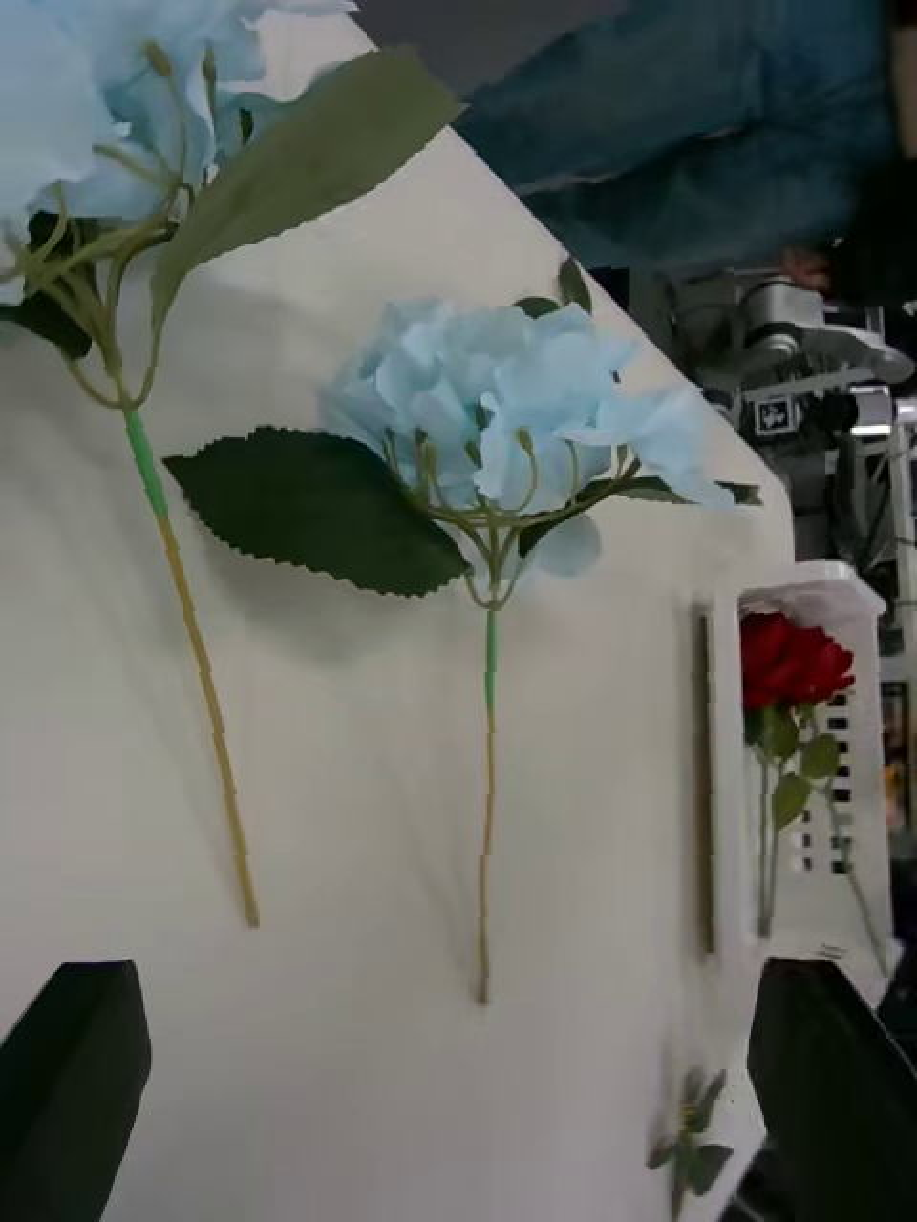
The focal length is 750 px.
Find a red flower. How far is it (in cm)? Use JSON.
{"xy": [774, 659], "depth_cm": 63.9}
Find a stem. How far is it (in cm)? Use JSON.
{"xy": [134, 430], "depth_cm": 20.9}
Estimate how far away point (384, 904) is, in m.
0.315
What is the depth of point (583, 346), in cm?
24.4
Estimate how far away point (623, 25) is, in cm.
104.8
